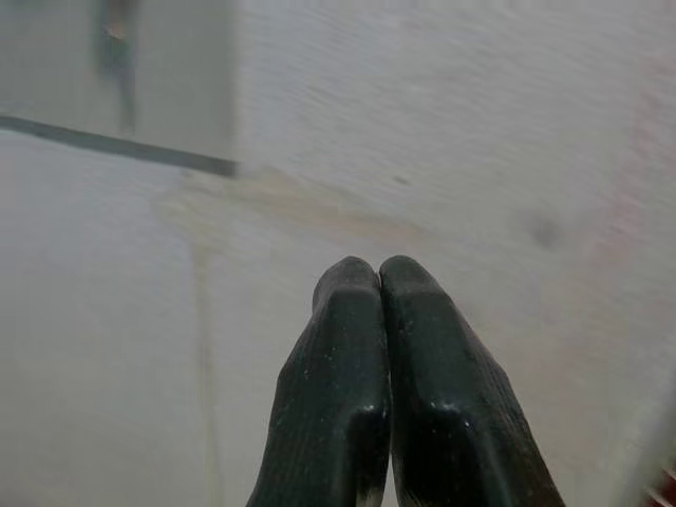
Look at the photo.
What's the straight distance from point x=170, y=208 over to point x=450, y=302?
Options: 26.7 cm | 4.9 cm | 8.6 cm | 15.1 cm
26.7 cm
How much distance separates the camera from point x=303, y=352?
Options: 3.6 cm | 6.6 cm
6.6 cm
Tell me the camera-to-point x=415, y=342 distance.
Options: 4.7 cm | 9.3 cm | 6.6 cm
6.6 cm
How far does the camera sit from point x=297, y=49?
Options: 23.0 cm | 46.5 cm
23.0 cm
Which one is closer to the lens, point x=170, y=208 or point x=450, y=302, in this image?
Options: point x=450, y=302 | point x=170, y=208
point x=450, y=302
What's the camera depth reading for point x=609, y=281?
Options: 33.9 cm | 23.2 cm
23.2 cm
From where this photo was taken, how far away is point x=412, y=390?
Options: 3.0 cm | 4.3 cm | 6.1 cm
6.1 cm
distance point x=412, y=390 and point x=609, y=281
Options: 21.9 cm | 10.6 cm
21.9 cm
